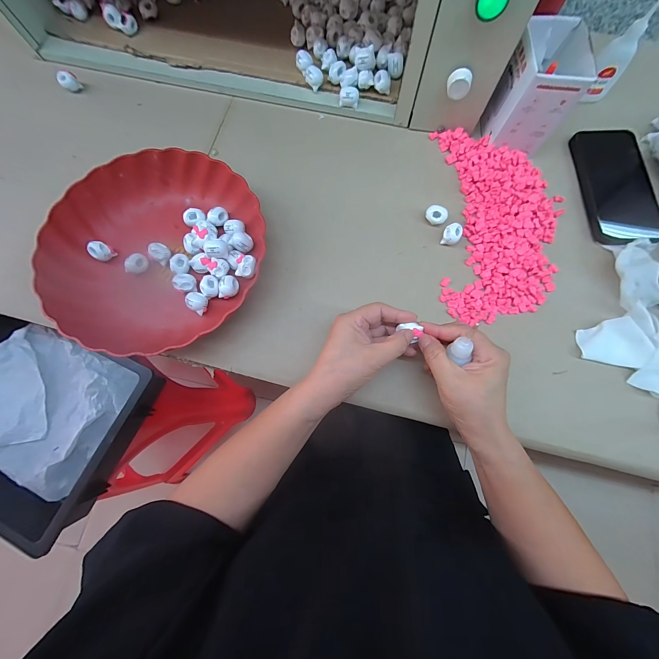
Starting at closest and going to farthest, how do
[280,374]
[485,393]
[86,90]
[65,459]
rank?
[485,393]
[280,374]
[86,90]
[65,459]

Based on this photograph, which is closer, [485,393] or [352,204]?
[485,393]

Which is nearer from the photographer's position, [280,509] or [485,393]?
[485,393]

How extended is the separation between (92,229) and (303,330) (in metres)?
0.29

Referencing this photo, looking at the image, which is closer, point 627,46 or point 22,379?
point 627,46

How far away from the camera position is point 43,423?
55.1cm

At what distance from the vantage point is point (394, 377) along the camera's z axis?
31.6 cm

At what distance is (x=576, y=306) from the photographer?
0.34 meters

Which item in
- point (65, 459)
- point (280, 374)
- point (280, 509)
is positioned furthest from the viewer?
point (65, 459)

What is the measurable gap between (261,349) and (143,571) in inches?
7.82

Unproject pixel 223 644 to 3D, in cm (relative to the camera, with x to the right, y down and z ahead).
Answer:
(-6.0, 17.8, 15.9)

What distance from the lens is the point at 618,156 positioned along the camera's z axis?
380 millimetres

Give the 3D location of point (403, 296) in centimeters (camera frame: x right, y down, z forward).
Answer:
(9.0, -4.0, 34.3)

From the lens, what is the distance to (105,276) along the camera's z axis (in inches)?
13.59

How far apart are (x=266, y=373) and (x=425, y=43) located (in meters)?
0.40

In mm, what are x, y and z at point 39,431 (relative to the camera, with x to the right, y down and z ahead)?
(-563, 197, 548)

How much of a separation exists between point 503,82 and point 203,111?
403 mm

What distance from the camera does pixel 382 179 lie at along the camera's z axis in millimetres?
381

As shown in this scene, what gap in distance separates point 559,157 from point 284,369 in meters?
0.46

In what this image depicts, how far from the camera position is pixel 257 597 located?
0.614ft

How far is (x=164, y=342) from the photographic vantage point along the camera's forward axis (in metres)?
0.31

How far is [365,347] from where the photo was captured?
26.0 centimetres

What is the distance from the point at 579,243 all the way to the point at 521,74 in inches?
8.07
